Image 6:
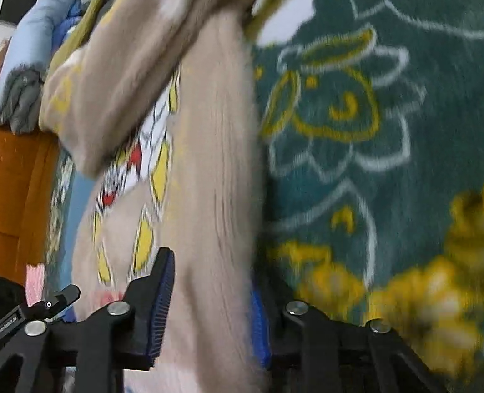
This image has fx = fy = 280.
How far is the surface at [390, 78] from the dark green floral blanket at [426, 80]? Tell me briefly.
Somewhere around 15 mm.
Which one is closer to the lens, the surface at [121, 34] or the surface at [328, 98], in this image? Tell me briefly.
The surface at [328, 98], it seems.
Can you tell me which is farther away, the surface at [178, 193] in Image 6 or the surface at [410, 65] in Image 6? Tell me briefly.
The surface at [178, 193] in Image 6, it's more distant.
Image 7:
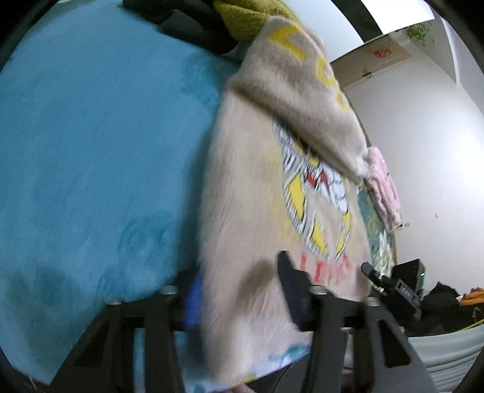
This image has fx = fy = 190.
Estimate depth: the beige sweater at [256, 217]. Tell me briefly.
I'd estimate 143 mm.
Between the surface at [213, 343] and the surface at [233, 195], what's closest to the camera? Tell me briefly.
It looks like the surface at [213, 343] is nearer.
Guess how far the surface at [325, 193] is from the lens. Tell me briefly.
That's 234 mm.
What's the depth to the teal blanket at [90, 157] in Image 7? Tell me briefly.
It's roughly 90 mm from the lens.
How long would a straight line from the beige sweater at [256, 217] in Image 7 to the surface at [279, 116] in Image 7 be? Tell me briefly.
My estimate is 141 mm.
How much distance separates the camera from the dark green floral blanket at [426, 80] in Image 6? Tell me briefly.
Close to 79 mm.
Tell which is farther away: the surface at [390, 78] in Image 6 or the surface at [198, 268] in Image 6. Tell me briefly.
Probably the surface at [198, 268] in Image 6.
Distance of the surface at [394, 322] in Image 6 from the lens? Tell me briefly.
76 mm, roughly.
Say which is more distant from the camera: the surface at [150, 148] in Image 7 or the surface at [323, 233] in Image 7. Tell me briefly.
The surface at [323, 233] in Image 7, it's more distant.
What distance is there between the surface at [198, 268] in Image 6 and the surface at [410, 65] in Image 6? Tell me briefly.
My estimate is 123 mm.
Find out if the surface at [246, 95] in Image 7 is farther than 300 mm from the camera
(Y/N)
N
